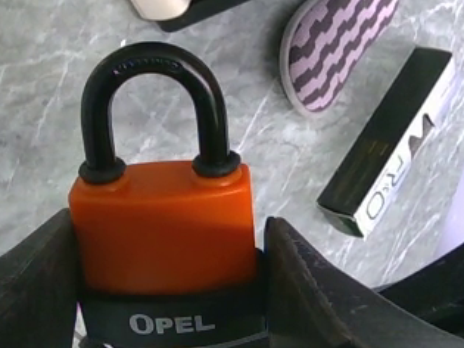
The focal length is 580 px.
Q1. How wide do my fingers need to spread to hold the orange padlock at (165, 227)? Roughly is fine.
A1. 40 mm

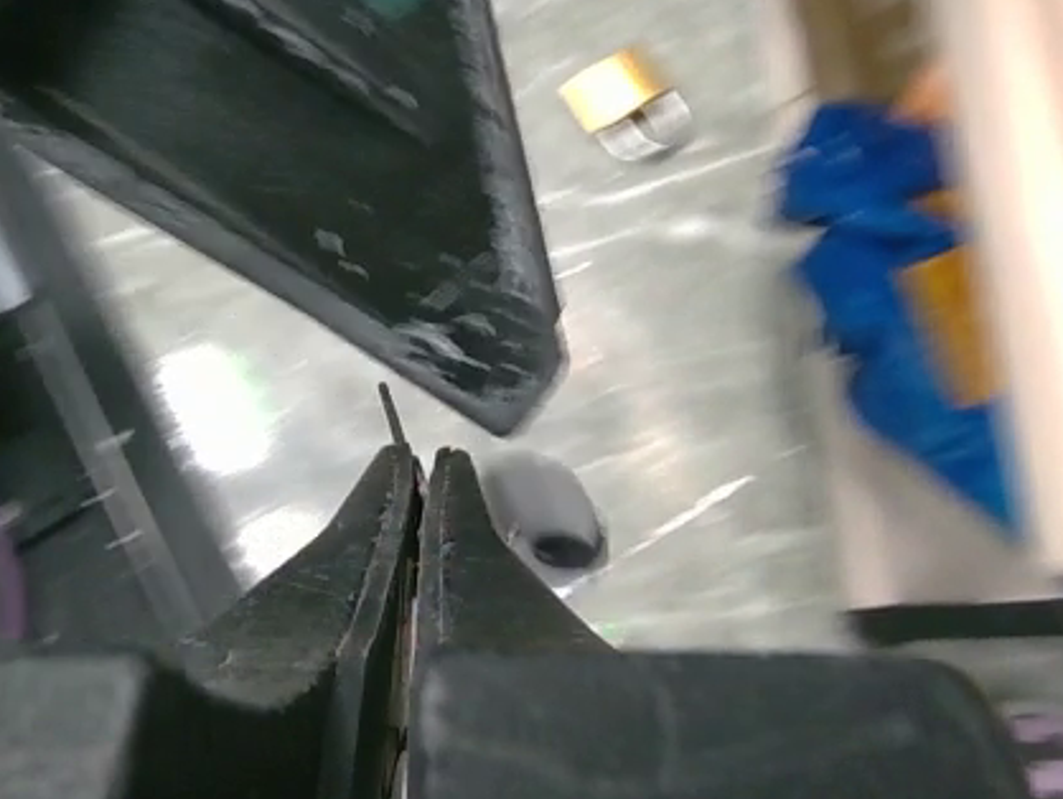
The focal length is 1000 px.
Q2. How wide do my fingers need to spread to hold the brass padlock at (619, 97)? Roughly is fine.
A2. 43 mm

